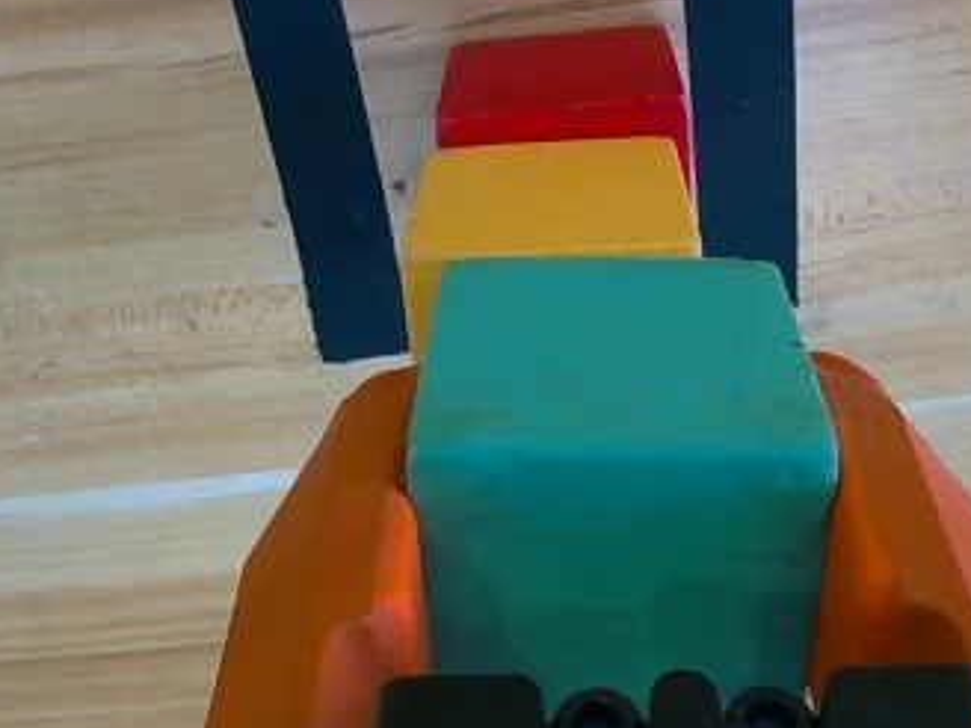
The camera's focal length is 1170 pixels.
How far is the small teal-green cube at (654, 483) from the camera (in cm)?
11.3
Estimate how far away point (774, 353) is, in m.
0.12
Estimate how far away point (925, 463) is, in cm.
11.4
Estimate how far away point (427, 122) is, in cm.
22.5
